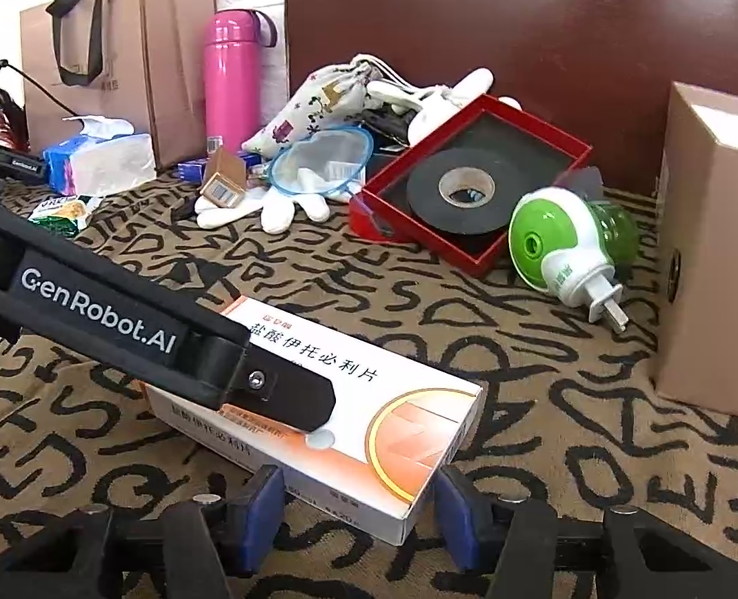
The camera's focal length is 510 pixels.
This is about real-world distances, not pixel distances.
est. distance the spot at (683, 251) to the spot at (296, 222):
269 millimetres
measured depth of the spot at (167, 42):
509 millimetres
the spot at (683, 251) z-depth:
203 millimetres
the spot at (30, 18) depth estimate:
547 millimetres
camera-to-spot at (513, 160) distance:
350 millimetres
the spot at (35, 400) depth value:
204 millimetres
